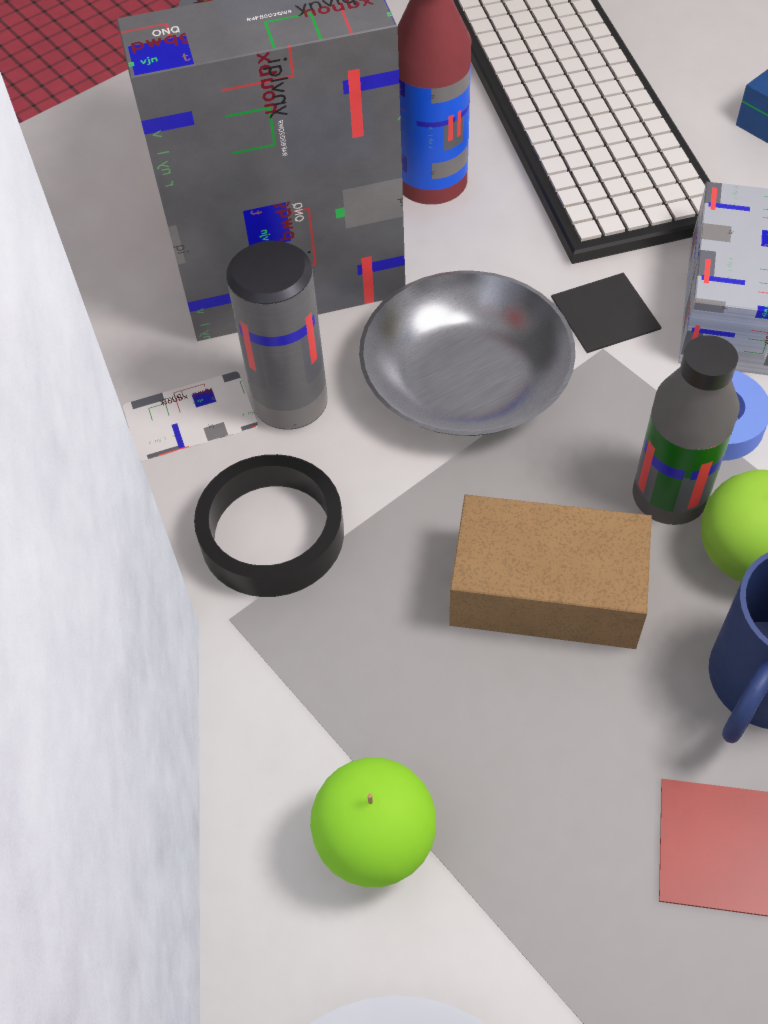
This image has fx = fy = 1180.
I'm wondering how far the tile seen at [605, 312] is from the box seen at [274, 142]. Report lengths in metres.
0.277 m.
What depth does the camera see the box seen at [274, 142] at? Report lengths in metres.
0.740 m.
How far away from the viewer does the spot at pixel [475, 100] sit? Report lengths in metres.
1.007 m.
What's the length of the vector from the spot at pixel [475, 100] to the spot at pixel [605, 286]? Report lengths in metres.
0.240 m.
